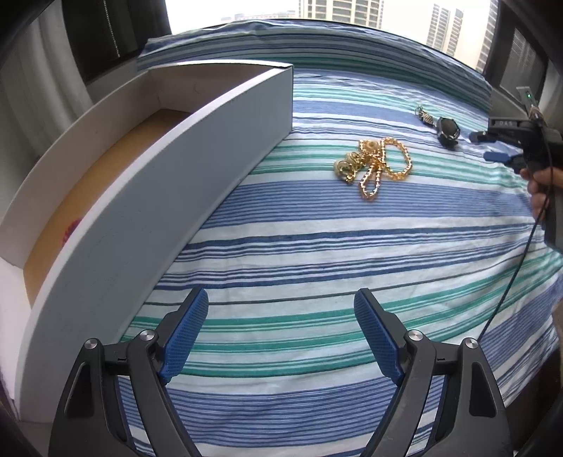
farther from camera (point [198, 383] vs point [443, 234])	point [443, 234]
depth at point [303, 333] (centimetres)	15.8
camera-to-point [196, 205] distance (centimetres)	18.8
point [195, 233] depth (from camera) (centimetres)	20.3
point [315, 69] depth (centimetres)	43.6
